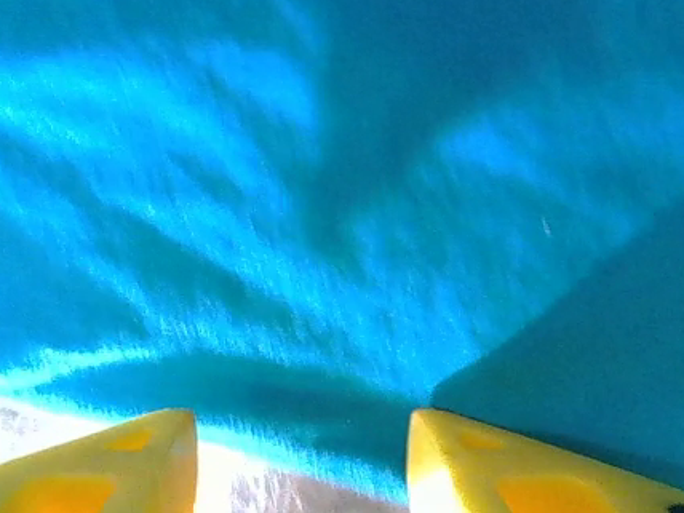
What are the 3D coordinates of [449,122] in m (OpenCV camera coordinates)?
(0.011, -0.014, 0.066)

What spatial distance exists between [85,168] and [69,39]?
0.021 m

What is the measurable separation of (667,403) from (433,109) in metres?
0.049

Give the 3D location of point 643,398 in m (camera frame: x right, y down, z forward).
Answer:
(0.038, 0.018, 0.084)

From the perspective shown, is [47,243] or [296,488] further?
[296,488]

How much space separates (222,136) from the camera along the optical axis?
0.077 metres

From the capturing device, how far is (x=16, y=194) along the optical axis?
0.320 feet

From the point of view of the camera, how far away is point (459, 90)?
0.063m

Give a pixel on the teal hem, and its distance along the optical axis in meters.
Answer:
(248, 437), 0.111 meters

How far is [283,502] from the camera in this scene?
13.3cm

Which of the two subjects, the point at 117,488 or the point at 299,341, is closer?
the point at 117,488

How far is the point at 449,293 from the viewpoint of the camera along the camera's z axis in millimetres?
81

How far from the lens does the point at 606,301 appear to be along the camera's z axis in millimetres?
77

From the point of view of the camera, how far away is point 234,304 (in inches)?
3.70

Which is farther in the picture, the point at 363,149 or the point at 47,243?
the point at 47,243

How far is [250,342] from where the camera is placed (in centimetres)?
9.7
